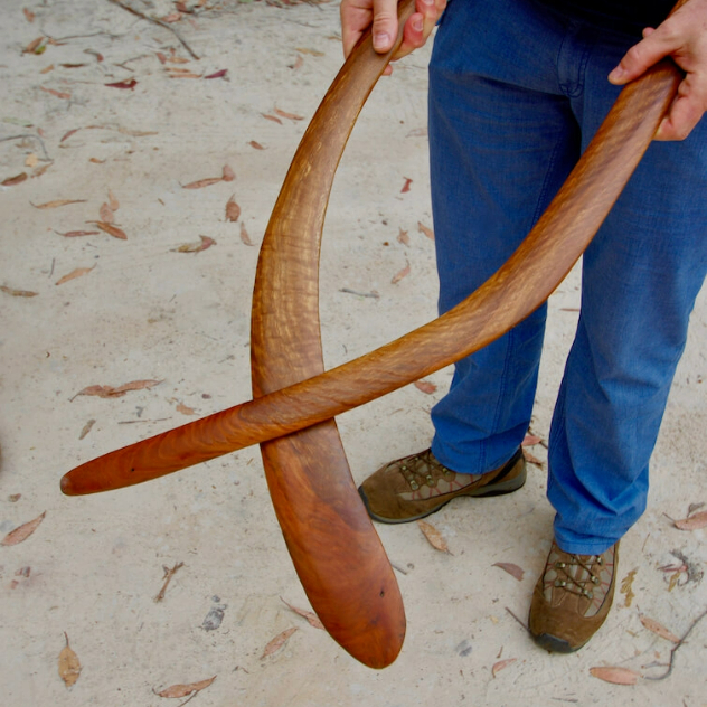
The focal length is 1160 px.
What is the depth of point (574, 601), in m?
1.750
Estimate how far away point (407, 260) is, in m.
2.415
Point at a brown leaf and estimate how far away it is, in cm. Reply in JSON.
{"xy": [120, 389], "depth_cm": 210.1}
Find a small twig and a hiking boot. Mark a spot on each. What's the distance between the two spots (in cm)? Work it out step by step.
Small twig: at (676, 649), depth ≈ 175.5 cm
Hiking boot: at (432, 487), depth ≈ 189.1 cm
Gap across the image ≈ 42.7 cm
Depth gap = 189.1 - 175.5 = 13.6 cm
Straight-line distance = √(gap across the image² + depth gap²) = √(42.7² + 13.6²) = 44.8 cm
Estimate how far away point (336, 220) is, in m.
2.502
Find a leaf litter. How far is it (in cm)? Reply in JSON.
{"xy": [68, 665], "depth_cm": 172.2}
